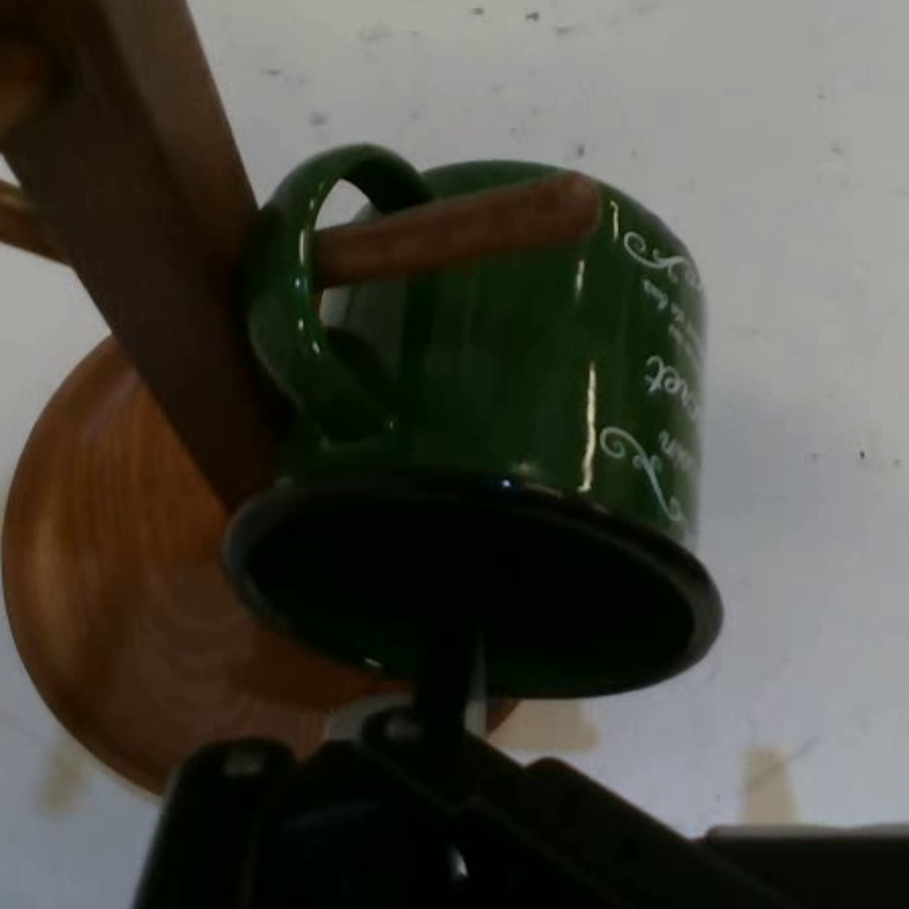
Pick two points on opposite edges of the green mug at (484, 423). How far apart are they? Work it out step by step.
Physical span: about 7.2 cm
Endpoints: (294, 410), (698, 438)
Span in the image = sqrt((698 - 294)^2 + (438 - 410)^2) = 405 px
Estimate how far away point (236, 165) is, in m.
0.192
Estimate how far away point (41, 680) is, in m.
0.306
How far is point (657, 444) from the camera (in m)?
0.209
